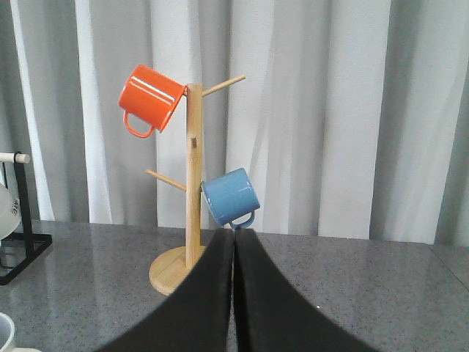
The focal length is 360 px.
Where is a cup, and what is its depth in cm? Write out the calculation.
Pixel: (150, 95)
Edges: (122, 91), (170, 116)
Span in the image = √((170 - 122)² + (116 - 91)²) = 54 px
Physical span ≈ 6.6 cm
Depth = focal length · physical span / span in the image = 360 · 6.6 / 54 = 44.0 cm
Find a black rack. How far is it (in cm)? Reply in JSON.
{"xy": [22, 247], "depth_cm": 60.2}
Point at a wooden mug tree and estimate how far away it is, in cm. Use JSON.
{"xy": [171, 267], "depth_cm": 56.4}
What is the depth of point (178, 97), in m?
0.468
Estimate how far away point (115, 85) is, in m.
0.644
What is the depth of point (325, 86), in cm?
63.0
